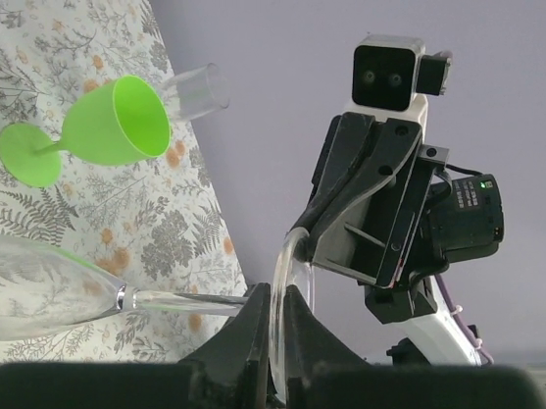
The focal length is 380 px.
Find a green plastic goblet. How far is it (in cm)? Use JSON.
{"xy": [118, 125], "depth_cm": 34.9}
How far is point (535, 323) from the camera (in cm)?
84.7
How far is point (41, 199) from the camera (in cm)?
44.6
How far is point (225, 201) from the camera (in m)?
0.897
